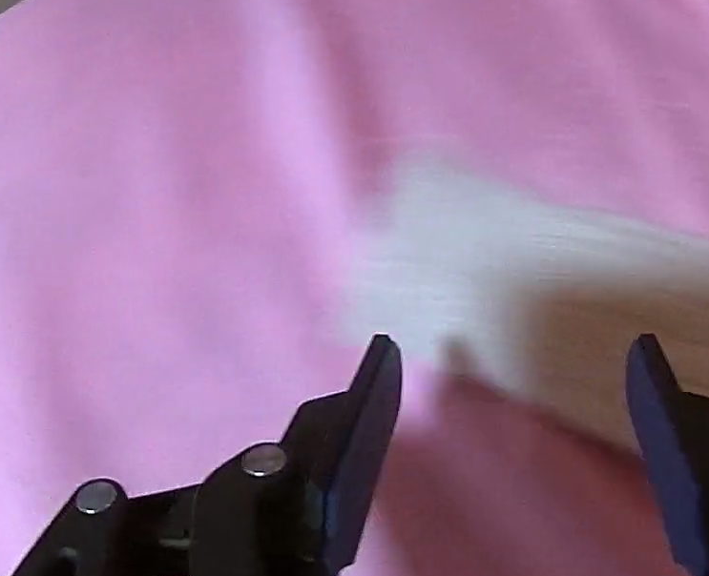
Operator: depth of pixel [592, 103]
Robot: 23.8 cm.
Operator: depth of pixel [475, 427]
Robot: 15.7 cm.
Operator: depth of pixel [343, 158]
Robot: 20.0 cm.
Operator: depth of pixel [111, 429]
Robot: 15.2 cm.
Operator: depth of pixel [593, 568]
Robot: 13.5 cm.
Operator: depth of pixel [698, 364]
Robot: 17.1 cm.
